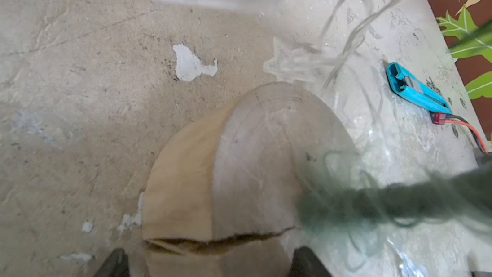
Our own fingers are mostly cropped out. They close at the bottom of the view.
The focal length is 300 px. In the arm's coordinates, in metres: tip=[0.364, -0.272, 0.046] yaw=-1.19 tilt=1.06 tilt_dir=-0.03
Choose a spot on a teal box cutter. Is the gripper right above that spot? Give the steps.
Teal box cutter: at (405, 84)
Spot straight below the gripper: (210, 267)
Offset right in the image ≈ 0.265 m
Offset up in the image ≈ 0.150 m
Image right, in the arm's axes = (cos(yaw), sin(yaw)) = (cos(-1.19), sin(-1.19)) = (0.372, -0.928)
Image up, in the arm's axes = (-sin(yaw), cos(yaw)) = (0.928, 0.372)
Move = offset right × image right + offset up × image up = 0.265 × (0.372, -0.928) + 0.150 × (0.928, 0.372) = (0.238, -0.190) m
Target = tip + move = (0.364, -0.272) + (0.238, -0.190) = (0.602, -0.462) m
Length of the move = √(0.238² + (-0.190)²) = 0.305 m
Lined up (within 0.02 m)? 0.305 ≥ 0.02, so no
